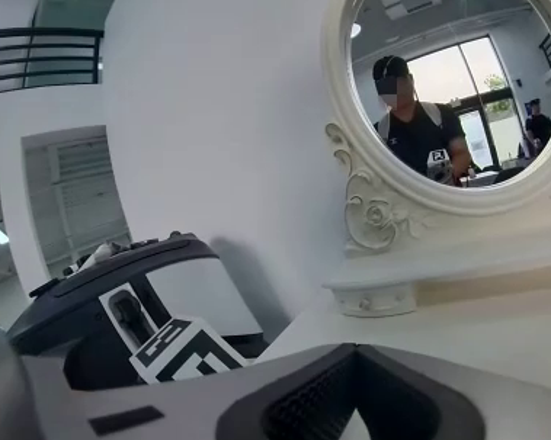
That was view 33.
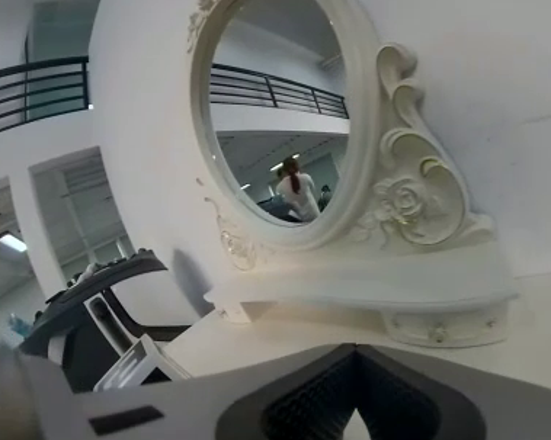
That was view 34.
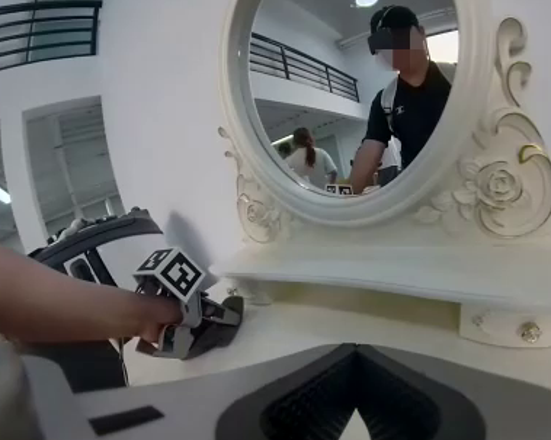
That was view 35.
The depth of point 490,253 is 203 mm.
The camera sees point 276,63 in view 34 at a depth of 4256 mm.
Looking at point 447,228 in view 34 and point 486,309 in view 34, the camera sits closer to point 486,309 in view 34.
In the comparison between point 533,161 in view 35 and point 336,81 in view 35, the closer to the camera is point 533,161 in view 35.
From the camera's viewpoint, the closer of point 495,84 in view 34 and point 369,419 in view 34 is point 369,419 in view 34.
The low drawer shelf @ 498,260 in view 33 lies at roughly 212 mm from the camera.
